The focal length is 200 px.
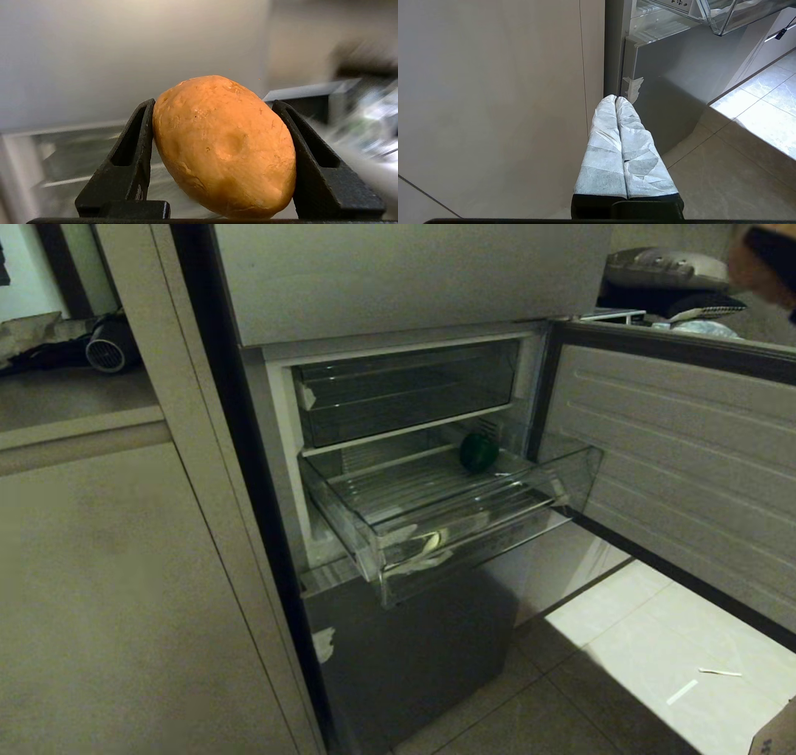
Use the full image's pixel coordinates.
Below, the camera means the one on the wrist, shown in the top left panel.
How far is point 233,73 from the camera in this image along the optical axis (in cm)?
47.7

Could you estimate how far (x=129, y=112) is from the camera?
415mm

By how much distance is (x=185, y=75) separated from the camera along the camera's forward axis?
0.44 meters
